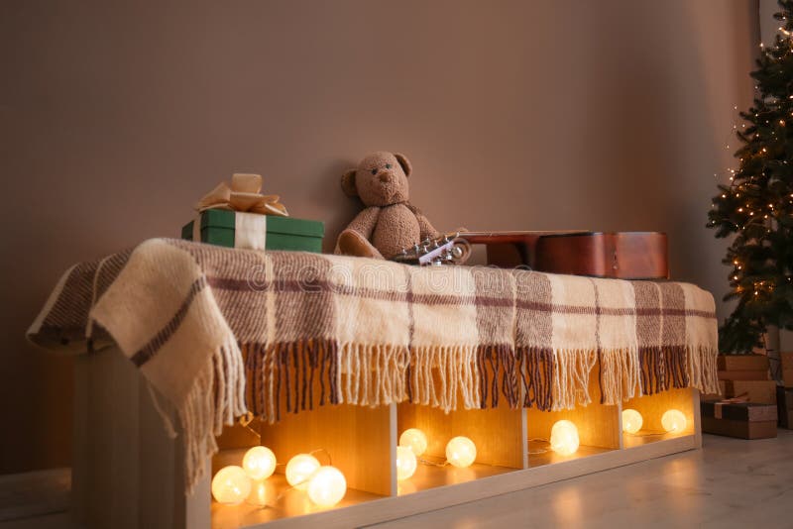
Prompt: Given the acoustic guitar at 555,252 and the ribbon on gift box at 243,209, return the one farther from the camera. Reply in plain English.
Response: That's the acoustic guitar.

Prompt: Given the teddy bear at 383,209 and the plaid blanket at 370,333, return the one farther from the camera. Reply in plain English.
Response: That's the teddy bear.

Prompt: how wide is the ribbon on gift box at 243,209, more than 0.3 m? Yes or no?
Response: No

